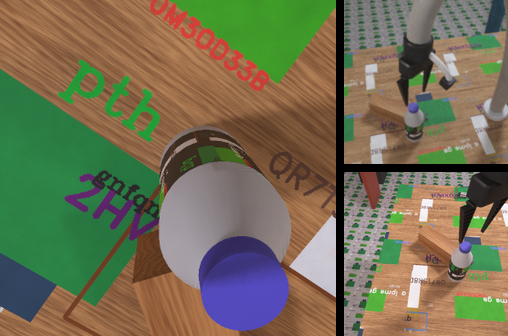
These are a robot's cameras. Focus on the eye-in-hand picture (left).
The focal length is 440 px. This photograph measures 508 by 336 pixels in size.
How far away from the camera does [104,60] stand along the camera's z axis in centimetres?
28.0

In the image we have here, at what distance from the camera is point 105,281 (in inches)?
12.65

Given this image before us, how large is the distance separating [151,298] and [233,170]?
10.5 cm

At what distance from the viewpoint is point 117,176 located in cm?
30.0

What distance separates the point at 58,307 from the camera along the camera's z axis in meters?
0.326

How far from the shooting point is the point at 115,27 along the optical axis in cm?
27.4

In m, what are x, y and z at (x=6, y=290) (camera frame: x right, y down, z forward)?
(-0.116, 0.088, 0.322)

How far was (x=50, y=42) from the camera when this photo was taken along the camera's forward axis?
276mm

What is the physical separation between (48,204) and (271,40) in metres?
0.184

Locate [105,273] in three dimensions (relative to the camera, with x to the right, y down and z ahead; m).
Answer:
(-0.045, 0.076, 0.320)

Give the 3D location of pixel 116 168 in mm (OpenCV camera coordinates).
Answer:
(-35, 0, 299)

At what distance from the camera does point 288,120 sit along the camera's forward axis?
0.291 m

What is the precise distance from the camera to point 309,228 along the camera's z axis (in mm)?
313

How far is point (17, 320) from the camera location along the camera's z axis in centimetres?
32.8
